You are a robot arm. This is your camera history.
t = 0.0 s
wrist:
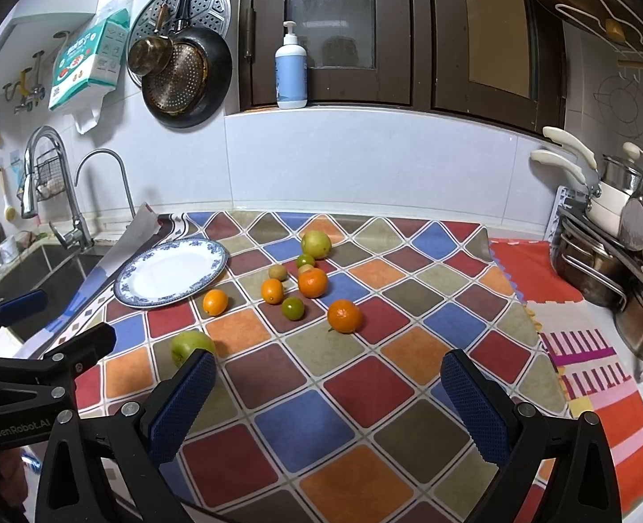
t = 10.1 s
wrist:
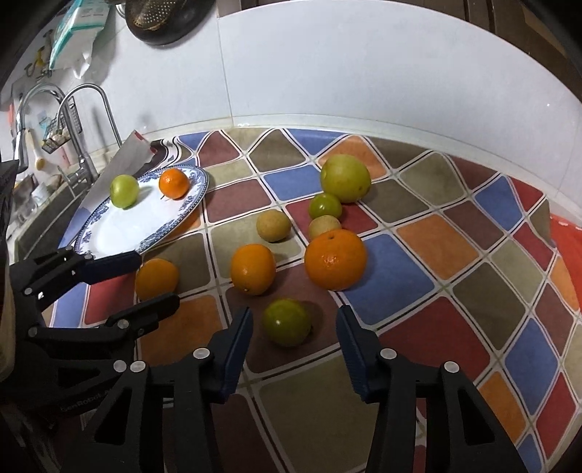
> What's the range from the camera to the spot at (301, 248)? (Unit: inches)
about 7.2 inches
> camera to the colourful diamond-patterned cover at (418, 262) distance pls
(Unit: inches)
about 6.4 inches
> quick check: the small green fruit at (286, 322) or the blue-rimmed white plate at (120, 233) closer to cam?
the small green fruit
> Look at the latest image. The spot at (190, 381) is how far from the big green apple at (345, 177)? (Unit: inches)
about 7.5 inches
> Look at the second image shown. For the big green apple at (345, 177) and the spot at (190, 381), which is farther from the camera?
the big green apple at (345, 177)
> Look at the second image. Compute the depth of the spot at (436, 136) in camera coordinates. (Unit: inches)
about 9.1 inches
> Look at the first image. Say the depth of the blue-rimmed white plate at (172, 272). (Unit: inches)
about 17.1 inches
